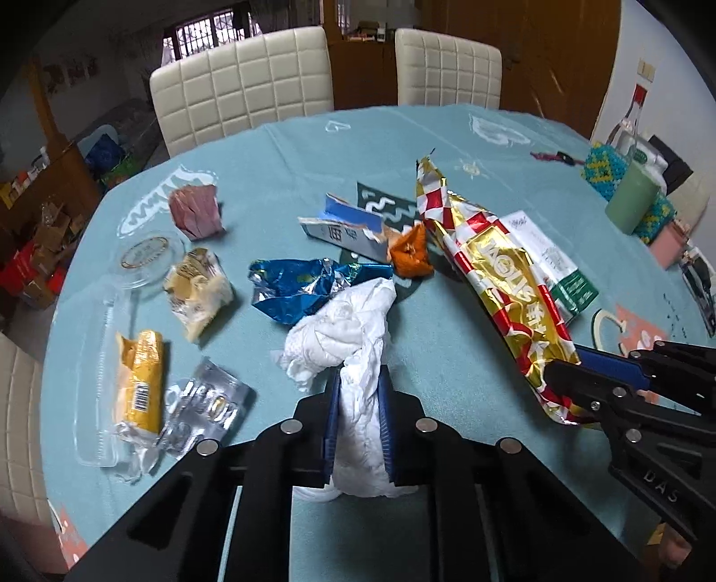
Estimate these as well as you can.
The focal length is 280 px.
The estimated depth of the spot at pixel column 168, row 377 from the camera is 6.5 in.
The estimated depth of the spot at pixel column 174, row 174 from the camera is 13.3 in.
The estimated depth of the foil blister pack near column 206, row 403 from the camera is 6.1 in.
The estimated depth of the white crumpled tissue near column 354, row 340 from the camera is 5.7 in.
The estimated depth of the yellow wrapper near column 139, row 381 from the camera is 5.5 in.
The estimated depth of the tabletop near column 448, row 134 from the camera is 15.2 in.
